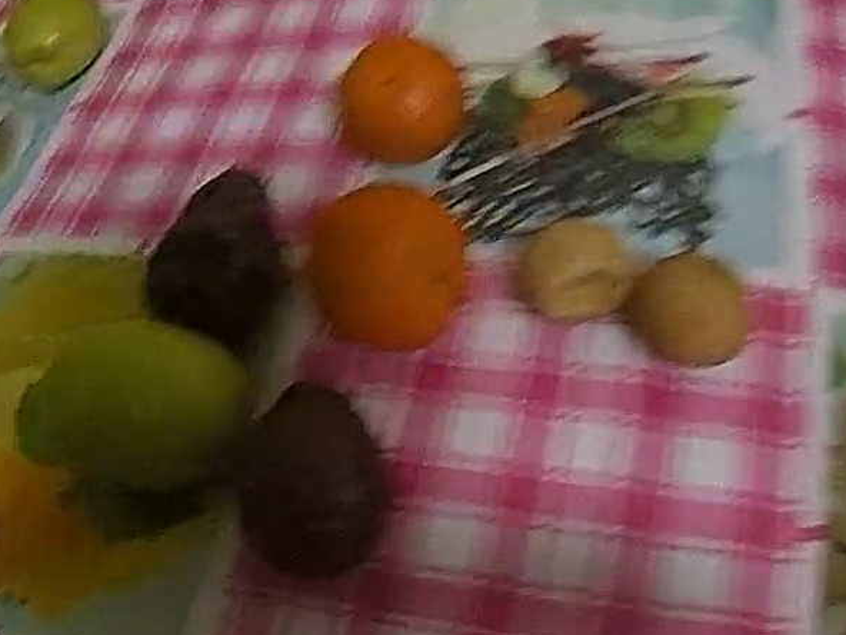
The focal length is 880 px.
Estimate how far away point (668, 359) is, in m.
0.195
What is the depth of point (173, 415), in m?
0.182
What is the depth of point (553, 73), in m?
0.249
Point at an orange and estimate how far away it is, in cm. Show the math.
Pixel: (382, 249)
Edges: (386, 183), (386, 348)
Apparent span = 348 − 183 = 165 px
Physical span ≈ 3.7 cm
Depth = focal length × physical span ÷ apparent span = 880 × 3.7 ÷ 165 = 19.7 cm
